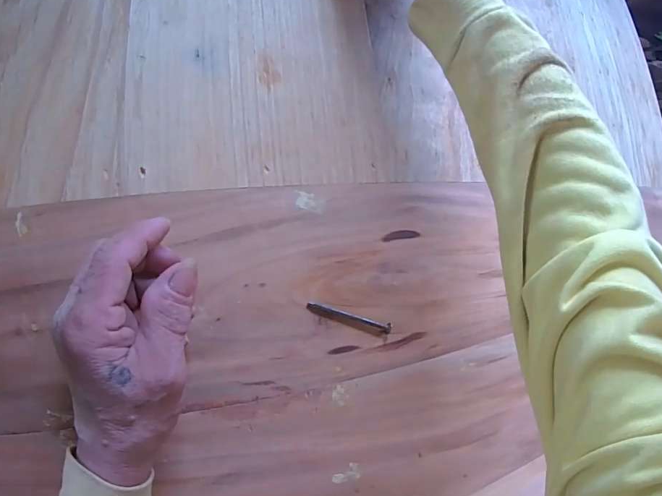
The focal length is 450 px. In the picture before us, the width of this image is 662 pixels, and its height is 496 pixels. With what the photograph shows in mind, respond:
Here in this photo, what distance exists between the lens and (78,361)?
0.196 metres

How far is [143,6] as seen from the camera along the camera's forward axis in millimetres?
296

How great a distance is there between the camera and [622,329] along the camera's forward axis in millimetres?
171

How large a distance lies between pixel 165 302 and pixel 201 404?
0.106 metres

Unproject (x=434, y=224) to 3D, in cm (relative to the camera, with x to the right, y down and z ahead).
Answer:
(9.1, -2.1, 38.6)

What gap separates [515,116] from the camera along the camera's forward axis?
25.5 centimetres

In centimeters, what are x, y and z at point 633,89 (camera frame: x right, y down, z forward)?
(51.4, -27.7, 59.9)

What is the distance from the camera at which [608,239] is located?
0.203 m

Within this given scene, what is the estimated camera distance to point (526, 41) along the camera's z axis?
0.257m

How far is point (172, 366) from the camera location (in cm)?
21.7

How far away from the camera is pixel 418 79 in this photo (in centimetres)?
39.5

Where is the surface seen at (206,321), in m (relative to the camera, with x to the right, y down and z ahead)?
(-0.087, 0.051, 0.300)

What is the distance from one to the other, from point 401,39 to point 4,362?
0.429m

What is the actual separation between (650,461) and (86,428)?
277 millimetres

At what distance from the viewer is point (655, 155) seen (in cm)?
60.0
